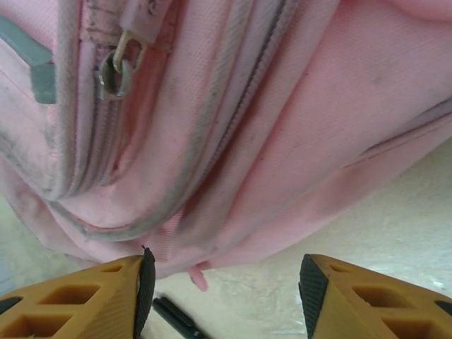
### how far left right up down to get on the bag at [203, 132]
left: 0.3 inches, then up: 1.8 inches

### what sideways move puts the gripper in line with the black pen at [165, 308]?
left: 2.0 inches

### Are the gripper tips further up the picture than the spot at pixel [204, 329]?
yes

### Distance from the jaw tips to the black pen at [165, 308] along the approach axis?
3.3 inches

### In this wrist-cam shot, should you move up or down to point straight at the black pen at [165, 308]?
down

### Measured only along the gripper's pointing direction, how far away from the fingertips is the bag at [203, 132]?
0.3 inches

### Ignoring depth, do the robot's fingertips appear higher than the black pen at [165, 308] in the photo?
yes

